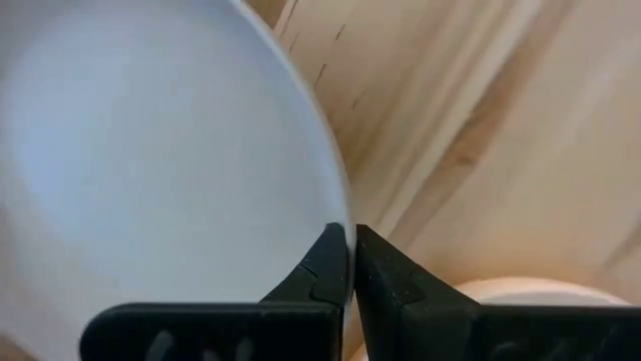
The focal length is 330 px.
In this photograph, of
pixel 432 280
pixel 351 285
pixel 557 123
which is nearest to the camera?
pixel 432 280

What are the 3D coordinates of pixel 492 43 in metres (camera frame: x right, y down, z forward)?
(0.067, -0.055, 0.127)

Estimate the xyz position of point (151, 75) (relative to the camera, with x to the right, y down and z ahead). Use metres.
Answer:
(-0.069, -0.043, 0.129)

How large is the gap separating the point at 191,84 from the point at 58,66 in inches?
2.23

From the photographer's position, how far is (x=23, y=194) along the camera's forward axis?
151 mm

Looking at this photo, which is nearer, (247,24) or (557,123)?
(247,24)

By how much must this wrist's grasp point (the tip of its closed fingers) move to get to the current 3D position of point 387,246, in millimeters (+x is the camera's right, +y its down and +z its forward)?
(7, -2, -22)

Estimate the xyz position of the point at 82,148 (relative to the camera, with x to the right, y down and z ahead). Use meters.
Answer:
(-0.107, -0.015, 0.143)

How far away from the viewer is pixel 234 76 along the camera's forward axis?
12.4 cm

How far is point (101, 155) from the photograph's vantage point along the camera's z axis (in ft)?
0.47

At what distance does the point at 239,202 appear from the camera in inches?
5.62

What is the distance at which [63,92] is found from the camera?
0.14 m

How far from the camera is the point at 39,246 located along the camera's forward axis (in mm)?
158

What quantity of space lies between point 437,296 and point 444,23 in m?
0.11

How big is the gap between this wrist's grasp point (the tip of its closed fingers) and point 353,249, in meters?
0.02

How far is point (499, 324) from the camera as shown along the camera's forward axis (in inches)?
1.40

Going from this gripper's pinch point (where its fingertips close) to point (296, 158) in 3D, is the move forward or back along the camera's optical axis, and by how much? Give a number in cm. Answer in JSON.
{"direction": "forward", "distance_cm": 1.9}

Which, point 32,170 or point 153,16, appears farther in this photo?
point 32,170

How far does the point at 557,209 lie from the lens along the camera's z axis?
5.89 inches

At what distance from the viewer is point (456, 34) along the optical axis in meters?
0.13

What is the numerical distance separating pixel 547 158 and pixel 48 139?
22.1 cm

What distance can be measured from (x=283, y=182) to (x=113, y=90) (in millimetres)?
80

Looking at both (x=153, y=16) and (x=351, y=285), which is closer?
(x=351, y=285)

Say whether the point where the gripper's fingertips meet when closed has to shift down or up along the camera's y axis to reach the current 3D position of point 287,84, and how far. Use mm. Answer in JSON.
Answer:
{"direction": "up", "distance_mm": 55}

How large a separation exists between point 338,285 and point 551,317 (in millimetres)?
38

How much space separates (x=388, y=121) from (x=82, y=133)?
133 millimetres

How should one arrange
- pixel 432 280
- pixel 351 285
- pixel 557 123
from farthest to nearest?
pixel 557 123 > pixel 351 285 > pixel 432 280
